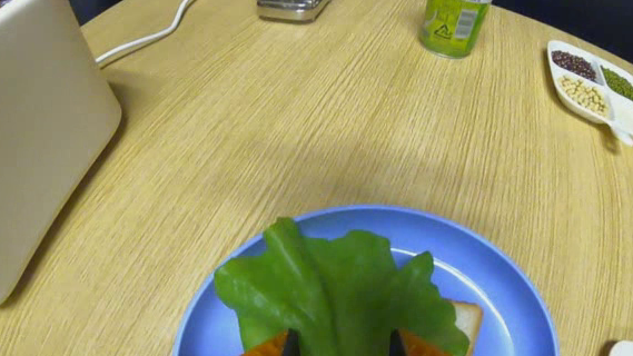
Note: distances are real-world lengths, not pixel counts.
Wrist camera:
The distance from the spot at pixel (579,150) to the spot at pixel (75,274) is 44.5 cm.
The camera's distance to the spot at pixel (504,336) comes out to 17.2 cm.
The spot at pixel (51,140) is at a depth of 20.3 cm.
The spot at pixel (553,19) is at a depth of 48.6 cm.
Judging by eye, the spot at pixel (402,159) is 27.7 cm from the camera.
